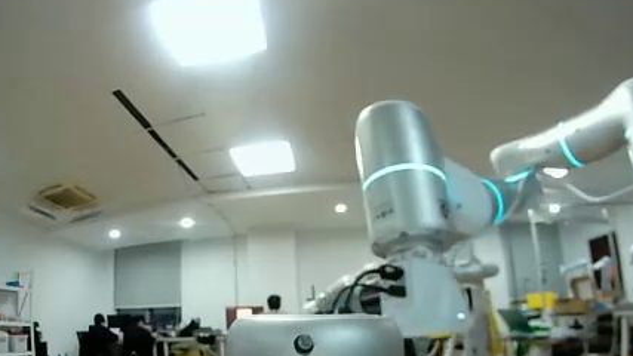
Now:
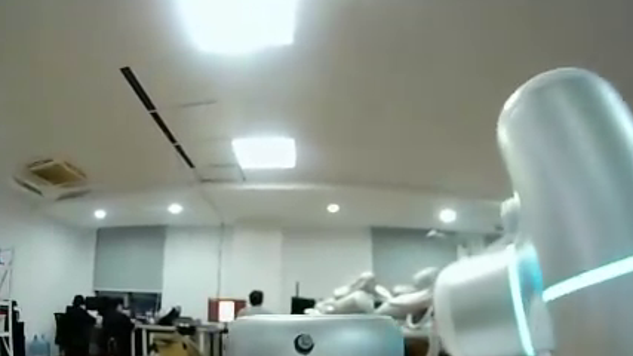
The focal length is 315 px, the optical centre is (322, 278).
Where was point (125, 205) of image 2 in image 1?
[137, 223]
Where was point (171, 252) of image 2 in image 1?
[187, 266]
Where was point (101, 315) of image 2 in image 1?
[122, 331]
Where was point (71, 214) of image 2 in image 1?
[87, 236]
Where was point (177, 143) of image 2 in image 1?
[177, 157]
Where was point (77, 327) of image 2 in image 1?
[101, 344]
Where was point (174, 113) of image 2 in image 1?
[169, 128]
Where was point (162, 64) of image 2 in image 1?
[150, 84]
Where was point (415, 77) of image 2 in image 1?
[394, 65]
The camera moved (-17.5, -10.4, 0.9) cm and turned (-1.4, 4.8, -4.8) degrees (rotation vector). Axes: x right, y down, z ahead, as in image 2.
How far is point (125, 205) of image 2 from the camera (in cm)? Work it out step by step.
In image 1: (137, 223)
Lens distortion: too large to triangulate
Depth by eye: about 387.0 cm
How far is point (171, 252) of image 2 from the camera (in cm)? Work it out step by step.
In image 1: (187, 266)
Lens distortion: too large to triangulate
Depth by eye: about 466.3 cm
